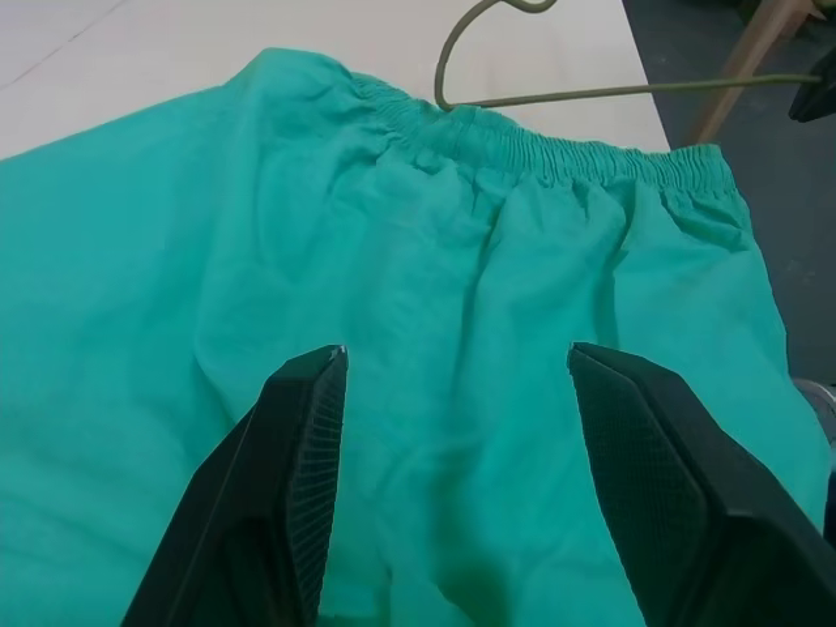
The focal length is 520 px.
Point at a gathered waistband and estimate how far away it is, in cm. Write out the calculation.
Pixel: (480, 137)
Edge pixels: (379, 112), (734, 184)
Span in the image = sqrt((734 - 379)^2 + (184 - 112)^2) = 362 px
Real span ≈ 18.4 cm
Distance = focal length * real span / span in the image = 520 * 18.4 / 362 = 26.4 cm
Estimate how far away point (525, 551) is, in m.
0.137
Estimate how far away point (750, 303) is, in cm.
21.1
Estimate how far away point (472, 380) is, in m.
0.168
